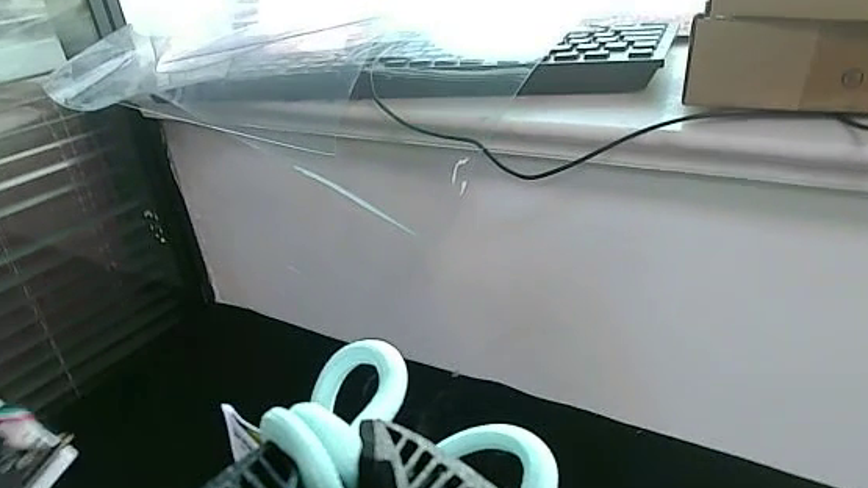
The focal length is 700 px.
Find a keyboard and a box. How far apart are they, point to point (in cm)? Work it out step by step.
Keyboard: at (601, 58), depth ≈ 46.7 cm
Box: at (768, 64), depth ≈ 39.3 cm
Gap in the image plane ≈ 7.9 cm
Depth gap = 46.7 − 39.3 = 7.4 cm
Total distance = √(gap in the image plane² + depth gap²) = √(7.9² + 7.4²) = 10.8 cm
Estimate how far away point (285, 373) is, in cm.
76.1
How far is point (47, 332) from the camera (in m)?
0.727
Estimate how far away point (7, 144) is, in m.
0.650
